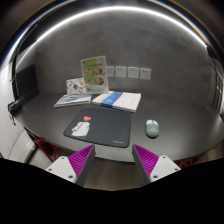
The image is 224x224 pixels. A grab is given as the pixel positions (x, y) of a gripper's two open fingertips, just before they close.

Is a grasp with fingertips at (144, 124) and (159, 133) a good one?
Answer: Yes

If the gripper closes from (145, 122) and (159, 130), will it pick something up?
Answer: Yes

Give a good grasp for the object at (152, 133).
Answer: [[143, 127], [159, 130]]

